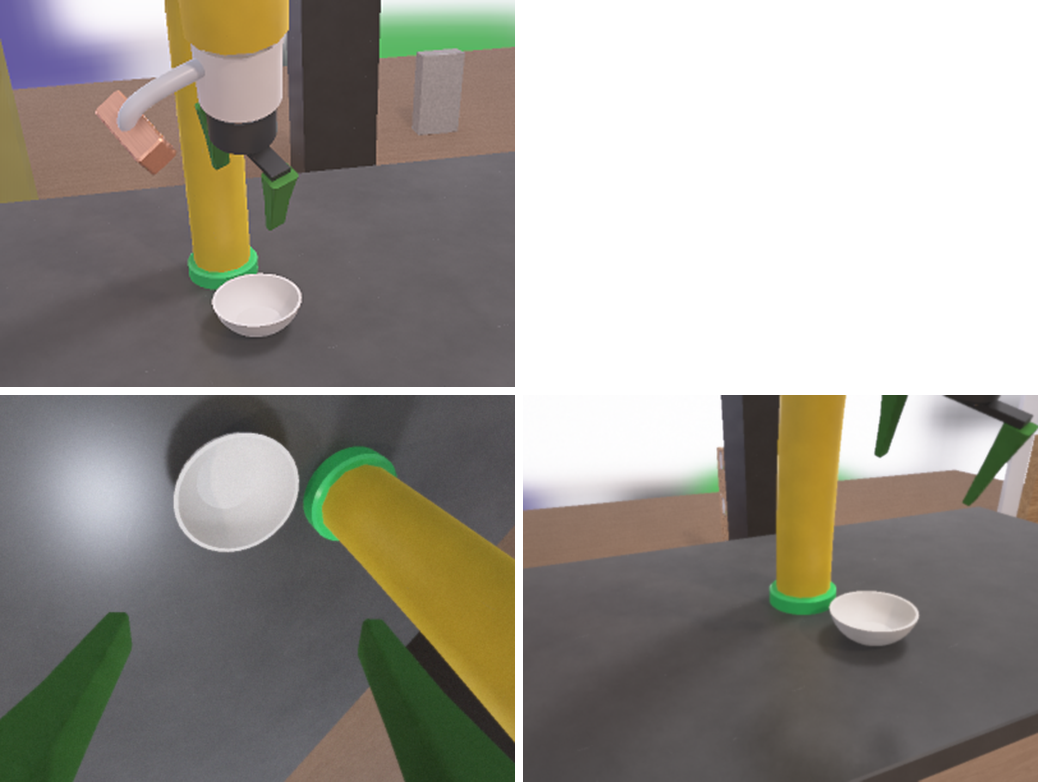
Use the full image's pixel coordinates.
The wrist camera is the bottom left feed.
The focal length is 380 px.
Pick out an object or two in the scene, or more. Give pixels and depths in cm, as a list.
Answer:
- bowl [235,491]: 31.5 cm

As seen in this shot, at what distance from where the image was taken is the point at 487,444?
0.389 metres

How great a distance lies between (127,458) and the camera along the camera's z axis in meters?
0.270

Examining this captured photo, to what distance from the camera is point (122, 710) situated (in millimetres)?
454

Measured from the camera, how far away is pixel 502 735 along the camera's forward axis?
133.9 centimetres

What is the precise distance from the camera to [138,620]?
37.4 centimetres

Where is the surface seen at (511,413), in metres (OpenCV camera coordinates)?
(0.256, -0.177, 0.374)

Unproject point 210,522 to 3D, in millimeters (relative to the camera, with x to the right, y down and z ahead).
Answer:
(-40, -56, 315)

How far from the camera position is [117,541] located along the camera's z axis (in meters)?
0.310

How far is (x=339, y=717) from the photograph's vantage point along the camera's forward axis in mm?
677

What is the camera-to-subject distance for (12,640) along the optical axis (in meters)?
0.337
